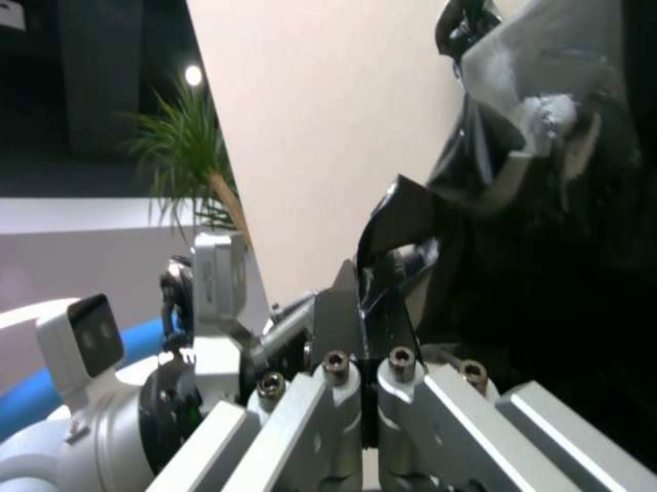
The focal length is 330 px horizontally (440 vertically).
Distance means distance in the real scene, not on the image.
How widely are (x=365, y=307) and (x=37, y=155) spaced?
405.7 centimetres

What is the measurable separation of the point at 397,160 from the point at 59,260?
3.495 metres

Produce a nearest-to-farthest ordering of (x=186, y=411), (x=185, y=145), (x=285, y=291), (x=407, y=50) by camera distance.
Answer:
(x=186, y=411) < (x=407, y=50) < (x=285, y=291) < (x=185, y=145)

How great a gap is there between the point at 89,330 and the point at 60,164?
12.597 ft

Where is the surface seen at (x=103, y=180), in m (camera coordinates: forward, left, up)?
(3.326, 2.253, 0.507)

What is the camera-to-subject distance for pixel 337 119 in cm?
52.8

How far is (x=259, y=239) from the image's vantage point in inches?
31.71

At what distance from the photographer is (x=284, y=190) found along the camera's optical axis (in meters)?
0.695

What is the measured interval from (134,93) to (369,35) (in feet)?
11.157

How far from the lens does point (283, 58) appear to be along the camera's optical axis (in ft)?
2.191

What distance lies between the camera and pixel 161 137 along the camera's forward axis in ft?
4.890

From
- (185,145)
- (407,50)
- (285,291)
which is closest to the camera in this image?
(407,50)

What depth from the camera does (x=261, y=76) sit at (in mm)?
758

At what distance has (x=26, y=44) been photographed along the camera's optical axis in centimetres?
288.2

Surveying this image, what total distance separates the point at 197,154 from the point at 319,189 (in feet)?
3.297

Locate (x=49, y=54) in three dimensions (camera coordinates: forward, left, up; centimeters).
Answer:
(298.4, 251.1, 131.0)

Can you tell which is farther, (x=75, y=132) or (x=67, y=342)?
(x=75, y=132)

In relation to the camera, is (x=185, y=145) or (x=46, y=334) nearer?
(x=46, y=334)

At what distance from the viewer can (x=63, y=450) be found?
0.190 m

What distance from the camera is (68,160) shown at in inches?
126.04

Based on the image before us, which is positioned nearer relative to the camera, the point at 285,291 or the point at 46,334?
the point at 46,334

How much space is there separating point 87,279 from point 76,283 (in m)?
0.085

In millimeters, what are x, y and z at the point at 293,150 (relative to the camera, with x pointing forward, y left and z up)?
(653, 66, 142)
